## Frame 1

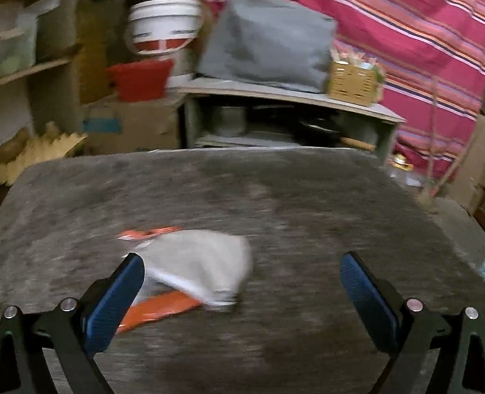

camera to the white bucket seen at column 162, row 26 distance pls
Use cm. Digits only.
68.3
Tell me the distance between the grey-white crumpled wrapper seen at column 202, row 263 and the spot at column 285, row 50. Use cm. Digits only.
74.2
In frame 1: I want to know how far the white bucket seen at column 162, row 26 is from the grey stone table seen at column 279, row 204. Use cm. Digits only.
80.8
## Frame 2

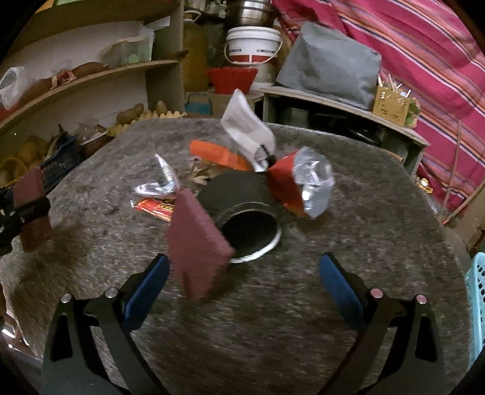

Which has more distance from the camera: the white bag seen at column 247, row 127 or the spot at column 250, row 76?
spot at column 250, row 76
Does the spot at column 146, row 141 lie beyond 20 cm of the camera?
yes
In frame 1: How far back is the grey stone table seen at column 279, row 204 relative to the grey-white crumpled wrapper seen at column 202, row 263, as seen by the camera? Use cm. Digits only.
12.5
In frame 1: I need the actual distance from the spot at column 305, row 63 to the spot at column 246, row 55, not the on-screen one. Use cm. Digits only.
21.4
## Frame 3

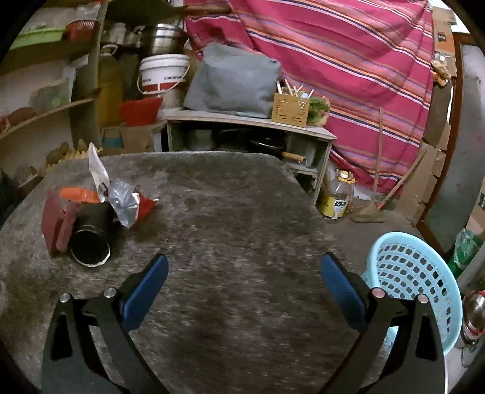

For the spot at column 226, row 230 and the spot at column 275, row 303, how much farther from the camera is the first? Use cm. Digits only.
8.6
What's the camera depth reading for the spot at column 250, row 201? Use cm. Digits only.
31.0
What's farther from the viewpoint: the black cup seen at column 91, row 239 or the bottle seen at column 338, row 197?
bottle
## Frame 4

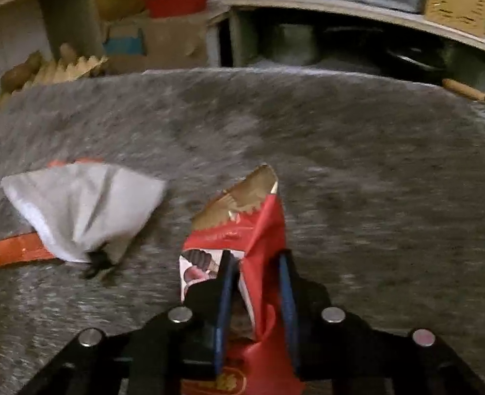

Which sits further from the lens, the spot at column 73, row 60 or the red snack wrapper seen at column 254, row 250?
spot at column 73, row 60
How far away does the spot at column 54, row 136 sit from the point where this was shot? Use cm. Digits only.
29.8
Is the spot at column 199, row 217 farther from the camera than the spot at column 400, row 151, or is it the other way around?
spot at column 400, row 151
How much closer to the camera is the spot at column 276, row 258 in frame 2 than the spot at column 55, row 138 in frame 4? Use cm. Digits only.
13.8
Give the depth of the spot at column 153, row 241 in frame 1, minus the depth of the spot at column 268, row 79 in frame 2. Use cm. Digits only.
-65.3
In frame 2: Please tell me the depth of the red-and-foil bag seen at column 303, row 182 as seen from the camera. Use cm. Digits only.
14.8
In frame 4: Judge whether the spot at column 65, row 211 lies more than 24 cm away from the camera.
no
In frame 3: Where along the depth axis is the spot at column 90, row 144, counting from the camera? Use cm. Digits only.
19.9
